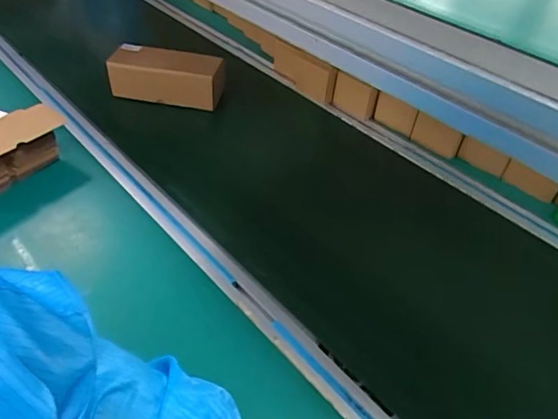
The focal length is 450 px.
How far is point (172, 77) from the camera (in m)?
0.910
